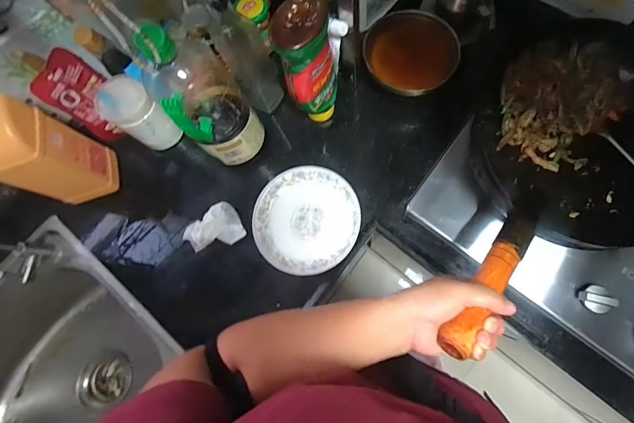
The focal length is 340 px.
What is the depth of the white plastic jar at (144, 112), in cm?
59.7
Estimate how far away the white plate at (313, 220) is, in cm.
57.4
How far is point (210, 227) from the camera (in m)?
0.555
